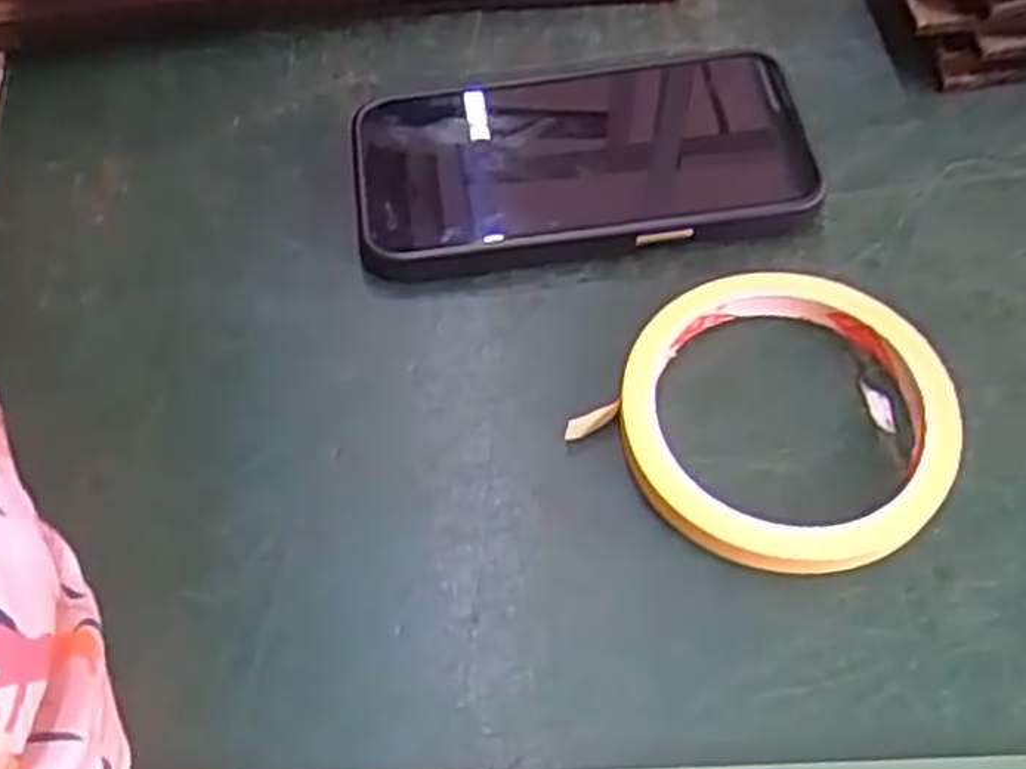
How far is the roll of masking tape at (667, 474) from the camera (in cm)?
30.6
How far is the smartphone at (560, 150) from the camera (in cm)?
36.0
